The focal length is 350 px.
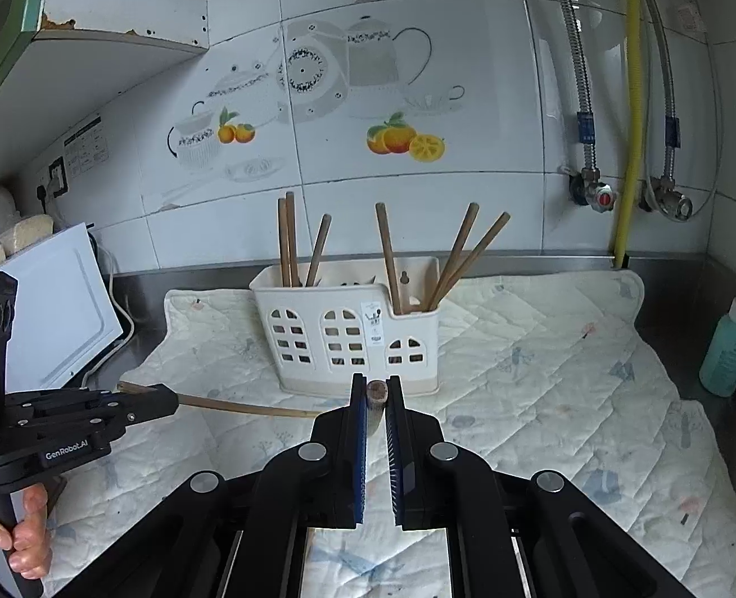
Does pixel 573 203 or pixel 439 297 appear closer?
pixel 439 297

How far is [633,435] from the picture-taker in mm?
254

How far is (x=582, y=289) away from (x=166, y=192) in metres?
0.673

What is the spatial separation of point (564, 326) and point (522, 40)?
39.5cm

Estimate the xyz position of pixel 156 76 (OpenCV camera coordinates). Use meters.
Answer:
(-0.357, -0.373, 0.411)

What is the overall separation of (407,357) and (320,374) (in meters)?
0.102

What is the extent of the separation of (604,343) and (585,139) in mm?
274

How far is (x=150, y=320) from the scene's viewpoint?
24.72 inches

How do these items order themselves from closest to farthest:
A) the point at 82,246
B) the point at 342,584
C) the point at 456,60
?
the point at 342,584 → the point at 456,60 → the point at 82,246

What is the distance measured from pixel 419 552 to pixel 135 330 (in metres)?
0.687

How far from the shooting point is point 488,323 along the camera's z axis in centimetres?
45.7

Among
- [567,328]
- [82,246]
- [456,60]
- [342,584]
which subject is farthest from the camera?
[82,246]

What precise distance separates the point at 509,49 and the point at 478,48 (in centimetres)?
4.0

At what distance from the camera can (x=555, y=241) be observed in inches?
16.90

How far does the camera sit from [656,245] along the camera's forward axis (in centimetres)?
38.5

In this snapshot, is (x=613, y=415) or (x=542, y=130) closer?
(x=613, y=415)

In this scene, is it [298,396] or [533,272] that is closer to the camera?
[298,396]

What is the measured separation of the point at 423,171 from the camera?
426 mm

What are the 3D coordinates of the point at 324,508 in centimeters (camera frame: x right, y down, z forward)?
(-1.0, 4.8, 6.8)

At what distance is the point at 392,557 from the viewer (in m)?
0.210

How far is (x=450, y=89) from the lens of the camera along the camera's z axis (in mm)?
370

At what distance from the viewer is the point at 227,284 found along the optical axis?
53.1cm

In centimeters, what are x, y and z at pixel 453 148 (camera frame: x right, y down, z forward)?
(10.9, -19.3, 40.5)
